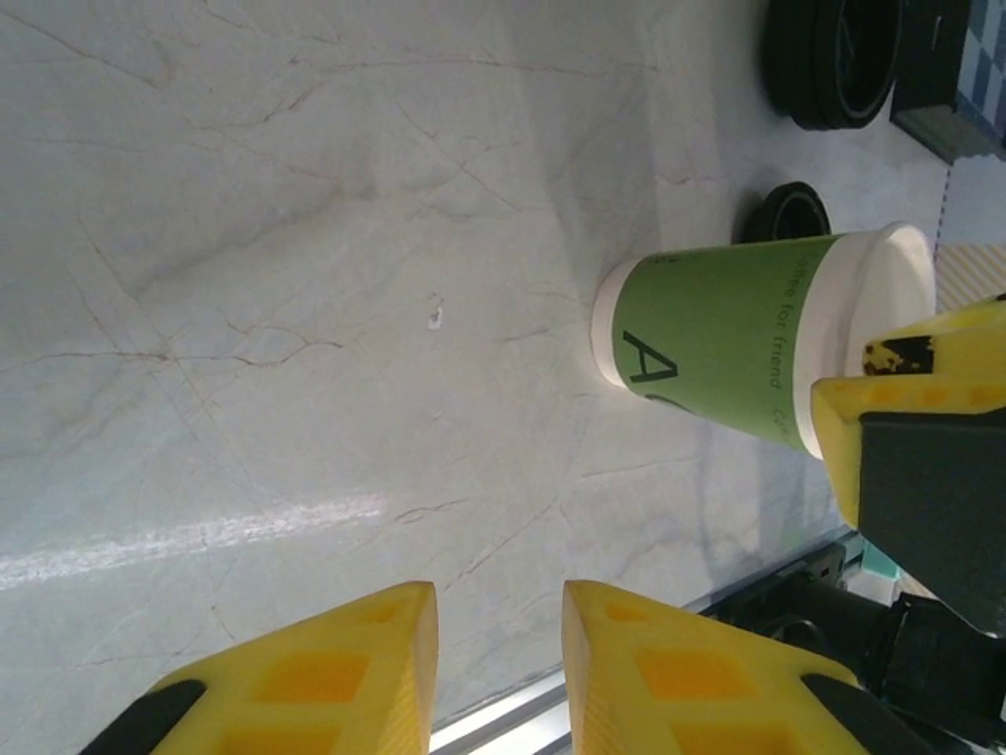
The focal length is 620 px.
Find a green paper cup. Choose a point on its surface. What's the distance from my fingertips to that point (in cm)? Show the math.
Where the fingertips would meet: at (499, 613), depth ≈ 9.3 cm
Green paper cup: at (725, 334), depth ≈ 22.1 cm
Forward = object depth - fingertip depth = 22.1 - 9.3 = 12.8 cm
Right of the fingertips ≈ 8.2 cm
Down from the fingertips ≈ -5.1 cm
Straight-line distance = √(forward² + right² + down²) = √(12.8² + 8.2² + (-5.1)²) = 16.0 cm
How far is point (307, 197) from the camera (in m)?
0.180
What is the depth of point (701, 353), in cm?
23.0
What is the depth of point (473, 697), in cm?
25.8
